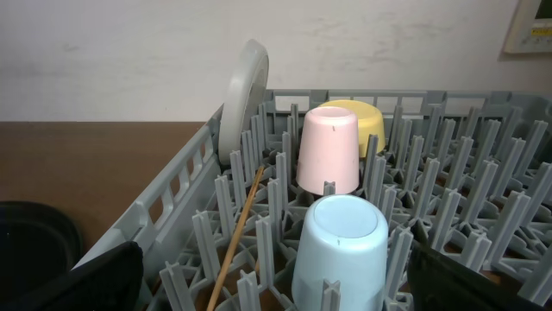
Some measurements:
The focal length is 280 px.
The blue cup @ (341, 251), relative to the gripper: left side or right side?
Right
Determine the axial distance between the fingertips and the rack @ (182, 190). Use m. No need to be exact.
Approximately 0.19 metres
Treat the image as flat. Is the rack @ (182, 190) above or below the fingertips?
Above
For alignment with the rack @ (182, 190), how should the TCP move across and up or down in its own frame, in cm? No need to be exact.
Left 10 centimetres and down 9 centimetres
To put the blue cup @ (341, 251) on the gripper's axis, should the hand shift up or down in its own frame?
Down
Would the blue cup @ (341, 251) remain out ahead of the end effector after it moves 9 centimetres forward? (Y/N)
N
